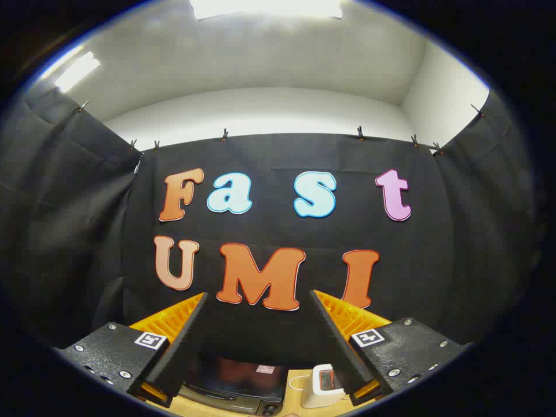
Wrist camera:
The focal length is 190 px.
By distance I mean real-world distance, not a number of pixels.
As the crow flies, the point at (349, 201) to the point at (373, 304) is 481 mm.
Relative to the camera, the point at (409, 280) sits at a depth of 573 mm.
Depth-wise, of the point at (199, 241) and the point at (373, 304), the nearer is the point at (373, 304).
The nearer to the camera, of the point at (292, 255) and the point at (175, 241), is the point at (292, 255).
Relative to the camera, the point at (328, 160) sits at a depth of 827 mm.
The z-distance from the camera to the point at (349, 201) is 737 mm.
